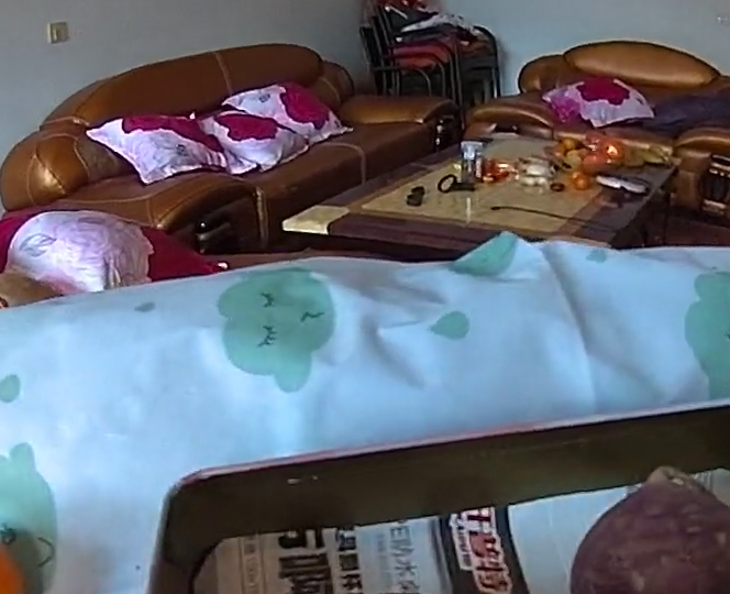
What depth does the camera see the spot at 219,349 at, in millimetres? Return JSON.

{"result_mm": 237}

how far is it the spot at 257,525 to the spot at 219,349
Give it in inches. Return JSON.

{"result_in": 2.7}

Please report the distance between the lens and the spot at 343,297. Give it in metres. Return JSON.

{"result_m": 0.256}

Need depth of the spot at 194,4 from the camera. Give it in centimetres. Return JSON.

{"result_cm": 311.7}

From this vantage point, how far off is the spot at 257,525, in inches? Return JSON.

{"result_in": 7.6}

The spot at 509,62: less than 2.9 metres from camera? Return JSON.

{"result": false}

